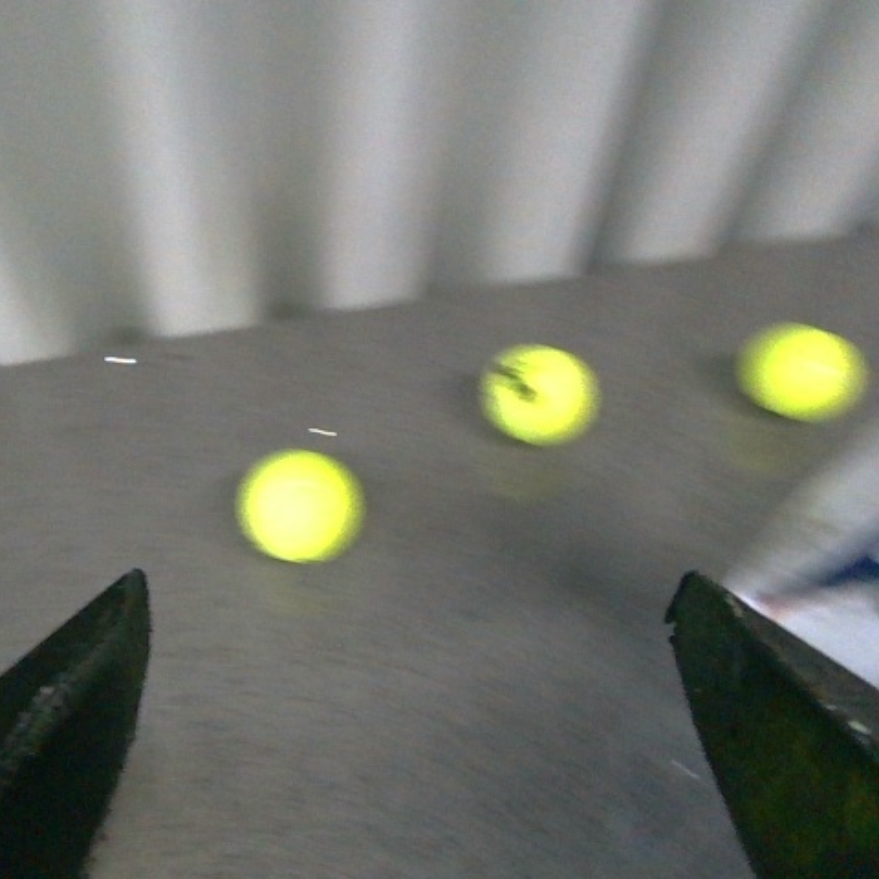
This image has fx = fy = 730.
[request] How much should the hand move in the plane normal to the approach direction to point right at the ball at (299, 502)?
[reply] 3.0cm to the left and 16.7cm down
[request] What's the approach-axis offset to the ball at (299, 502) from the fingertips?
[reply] 27.2cm
